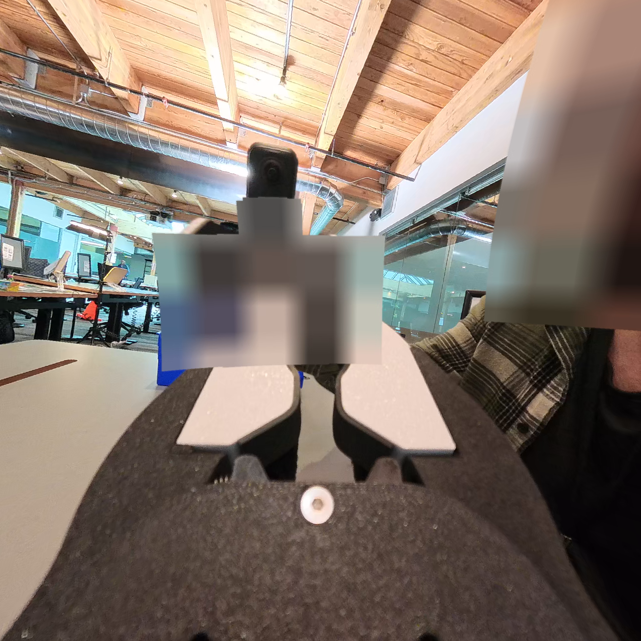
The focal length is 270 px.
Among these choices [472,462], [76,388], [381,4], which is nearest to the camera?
[472,462]

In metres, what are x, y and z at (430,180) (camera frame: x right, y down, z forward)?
(1.324, -1.695, 3.247)

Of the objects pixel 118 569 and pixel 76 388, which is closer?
pixel 118 569

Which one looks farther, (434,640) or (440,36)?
(440,36)

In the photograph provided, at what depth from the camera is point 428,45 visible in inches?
92.69

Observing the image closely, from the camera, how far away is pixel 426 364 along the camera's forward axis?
8.7cm

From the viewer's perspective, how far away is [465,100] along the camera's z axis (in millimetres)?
2657

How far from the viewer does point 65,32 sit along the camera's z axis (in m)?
2.819

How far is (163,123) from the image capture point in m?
3.761

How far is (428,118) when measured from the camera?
3133mm

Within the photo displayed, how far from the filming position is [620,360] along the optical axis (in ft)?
0.825

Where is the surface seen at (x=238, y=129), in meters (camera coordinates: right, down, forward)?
(-1.082, -2.508, 3.535)

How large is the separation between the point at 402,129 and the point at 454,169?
3.446 feet

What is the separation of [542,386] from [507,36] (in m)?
3.323

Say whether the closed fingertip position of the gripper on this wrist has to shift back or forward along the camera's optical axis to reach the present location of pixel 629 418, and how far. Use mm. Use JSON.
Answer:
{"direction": "forward", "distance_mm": 98}

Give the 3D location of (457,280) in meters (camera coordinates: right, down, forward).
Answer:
(1.919, -0.559, 3.765)

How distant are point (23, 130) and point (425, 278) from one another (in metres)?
5.913

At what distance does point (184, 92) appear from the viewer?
3.393 m

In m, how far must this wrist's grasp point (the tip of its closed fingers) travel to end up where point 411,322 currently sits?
4.430

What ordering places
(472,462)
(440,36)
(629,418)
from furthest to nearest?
1. (440,36)
2. (629,418)
3. (472,462)

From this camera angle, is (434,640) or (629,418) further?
(629,418)

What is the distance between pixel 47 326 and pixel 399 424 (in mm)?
3688

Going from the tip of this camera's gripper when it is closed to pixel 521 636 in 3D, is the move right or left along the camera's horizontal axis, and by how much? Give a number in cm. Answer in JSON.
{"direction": "right", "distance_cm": 2.8}

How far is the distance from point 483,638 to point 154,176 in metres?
5.131

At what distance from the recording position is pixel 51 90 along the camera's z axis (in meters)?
3.392

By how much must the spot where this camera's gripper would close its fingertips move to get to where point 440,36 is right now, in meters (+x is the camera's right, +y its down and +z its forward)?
(1.016, -2.395, 2.137)

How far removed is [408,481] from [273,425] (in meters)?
0.035
